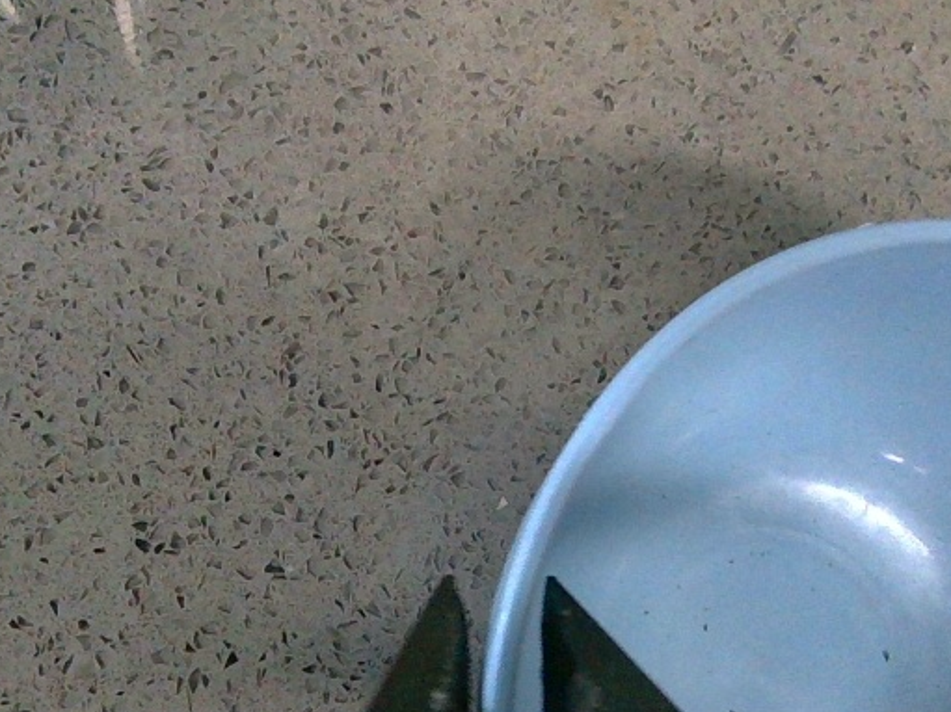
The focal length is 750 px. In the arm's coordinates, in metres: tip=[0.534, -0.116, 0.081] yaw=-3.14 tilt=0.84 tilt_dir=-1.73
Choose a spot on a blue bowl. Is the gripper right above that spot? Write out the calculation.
Blue bowl: pixel (780, 508)
Spot straight below the gripper: (487, 602)
Gap right in the picture ~ 0.060 m
Gap up in the picture ~ 0.020 m
Picture right, in the arm's axes = (cos(yaw), sin(yaw)) = (cos(-3.14), sin(-3.14)) = (-1.000, -0.002)
Picture up, in the arm's axes = (-sin(yaw), cos(yaw)) = (0.002, -1.000)
Move = gap right * picture right + gap up * picture up = 0.060 * (-1.000, -0.002) + 0.020 * (0.002, -1.000) = (-0.060, -0.020) m
Target = tip + move = (0.534, -0.116) + (-0.060, -0.020) = (0.474, -0.136) m
Length of the move = sqrt((-0.060)**2 + (-0.020)**2) = 0.063 m
Lined up (within 0.02 m)? 0.063 >= 0.02, so no
